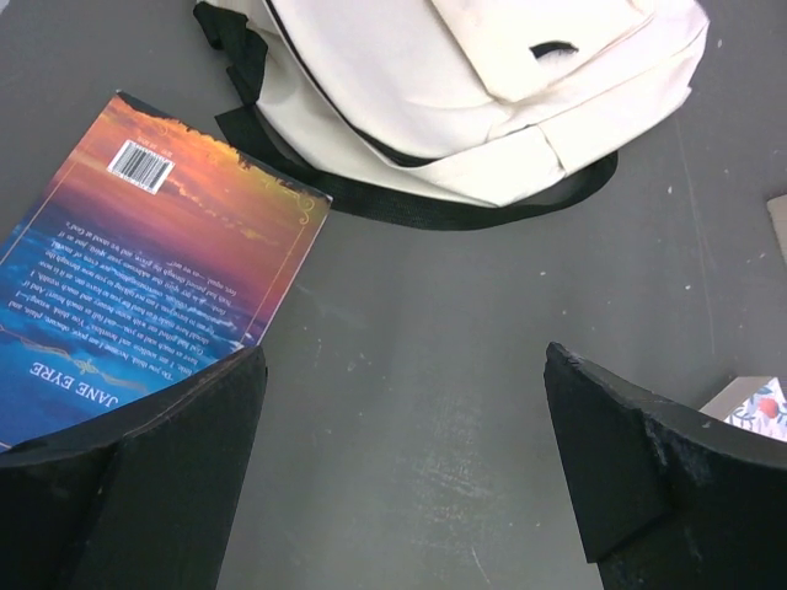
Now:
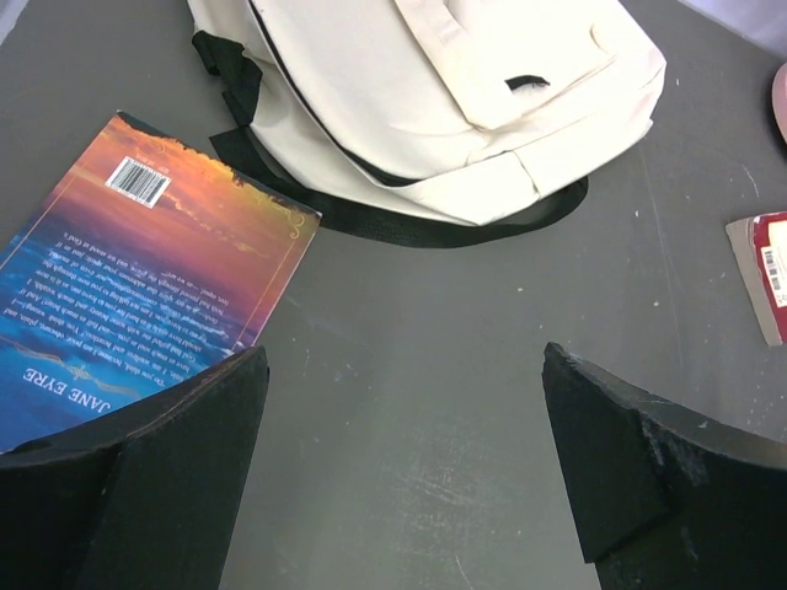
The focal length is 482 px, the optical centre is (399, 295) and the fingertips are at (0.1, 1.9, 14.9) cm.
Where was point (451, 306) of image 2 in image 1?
[469, 292]
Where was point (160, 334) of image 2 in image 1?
[167, 327]
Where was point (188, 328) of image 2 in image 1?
[195, 320]
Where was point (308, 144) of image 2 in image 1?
[317, 122]
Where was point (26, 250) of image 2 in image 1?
[28, 240]
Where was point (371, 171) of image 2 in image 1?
[384, 151]
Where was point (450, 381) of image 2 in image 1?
[468, 370]
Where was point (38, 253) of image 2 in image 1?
[41, 244]
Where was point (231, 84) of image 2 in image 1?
[236, 58]
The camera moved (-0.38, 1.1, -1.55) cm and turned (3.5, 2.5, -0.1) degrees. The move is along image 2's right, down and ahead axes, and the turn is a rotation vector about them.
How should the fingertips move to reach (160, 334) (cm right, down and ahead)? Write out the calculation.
Match in image 1: (167, 327)
Lens distortion: small
With the camera's turn undone = (167, 327) rotated by (-3.5, -2.5, 0.1) degrees = (139, 357)
Shift in y = 357 - 334 = 23 px
Pixels from centre = 357 - 295 = 62 px
Depth = (focal length × move down - pixels from centre × move ahead) / shift = (482 × 1.1 - 62 × (-1.55)) / 23 = (530.2 - (-96.1)) / 23 = 626.3 / 23 = 27.2 cm
Right of the camera = (x - centre x) × depth / focal length = (160 - 399) × 27.2 / 482 = -13.5 cm
Down from the camera = (y - centre y) × depth / focal length = (334 - 295) × 27.2 / 482 = 2.2 cm
From the fingertips = (right, down, depth) - fingertips = (-13.5, 2.2, 27.2) - (0.1, 1.9, 14.9) = (-13.6, 0.3, 12.3) cm
Would closing now pinch that exact spot? no
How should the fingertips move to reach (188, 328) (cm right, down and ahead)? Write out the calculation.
Match in image 1: (195, 320)
Lens distortion: small
With the camera's turn undone = (195, 320) rotated by (-3.5, -2.5, 0.1) degrees = (169, 350)
Shift in y = 350 - 328 = 22 px
Pixels from centre = 350 - 295 = 55 px
Depth = (focal length × move down - pixels from centre × move ahead) / shift = (482 × 1.1 - 55 × (-1.55)) / 22 = (530.2 - (-85.25)) / 22 = 615.45 / 22 = 28.0 cm
Right of the camera = (x - centre x) × depth / focal length = (188 - 399) × 28.0 / 482 = -12.3 cm
Down from the camera = (y - centre y) × depth / focal length = (328 - 295) × 28.0 / 482 = 1.9 cm
From the fingertips = (right, down, depth) - fingertips = (-12.3, 1.9, 28.0) - (0.1, 1.9, 14.9) = (-12.4, 0.0, 13.1) cm
Would closing now pinch that exact spot? no
